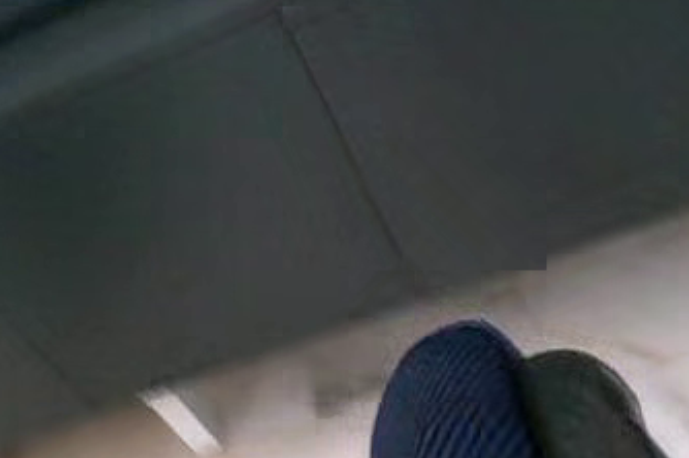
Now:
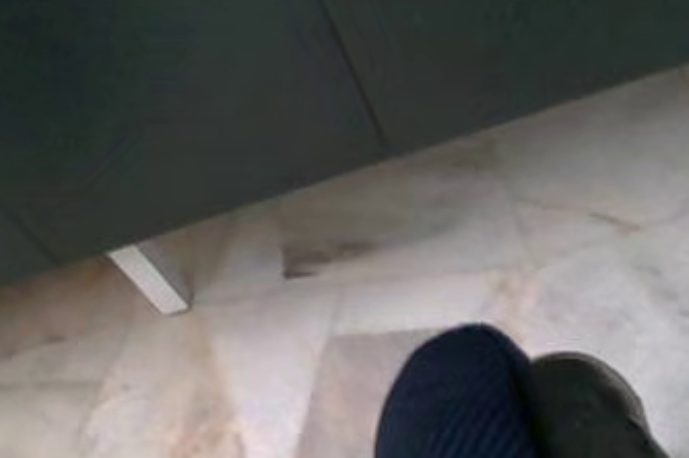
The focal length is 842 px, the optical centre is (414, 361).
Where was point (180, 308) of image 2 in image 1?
[214, 449]
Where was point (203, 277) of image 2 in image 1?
[235, 417]
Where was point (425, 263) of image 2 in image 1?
hidden
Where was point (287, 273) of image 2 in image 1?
[317, 410]
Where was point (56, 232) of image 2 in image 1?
[99, 381]
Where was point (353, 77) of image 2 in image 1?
[386, 230]
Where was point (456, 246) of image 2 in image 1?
hidden
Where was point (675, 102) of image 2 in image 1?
out of view
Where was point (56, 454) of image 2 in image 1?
out of view
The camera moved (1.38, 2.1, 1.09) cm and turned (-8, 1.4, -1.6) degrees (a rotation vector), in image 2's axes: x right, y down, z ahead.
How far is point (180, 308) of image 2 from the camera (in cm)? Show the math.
In image 1: (214, 449)
Lens distortion: small
With the camera's turn undone = (214, 449) rotated by (8, -1.4, 1.6) degrees = (192, 325)
Disparity in y = 325 − 308 = 17 px
Pixels from centre = 325 − 361 = -36 px
Depth = (focal length × move down − pixels from centre × move ahead) ÷ disparity = (842 × 2.1 − (-36) × 1.09) ÷ 17 = (1768.2 − (-39.24)) ÷ 17 = 1807.44 ÷ 17 = 106.3 cm
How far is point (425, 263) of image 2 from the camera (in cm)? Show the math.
In image 1: hidden, so can't triangulate
Depth ≈ 100.2 cm
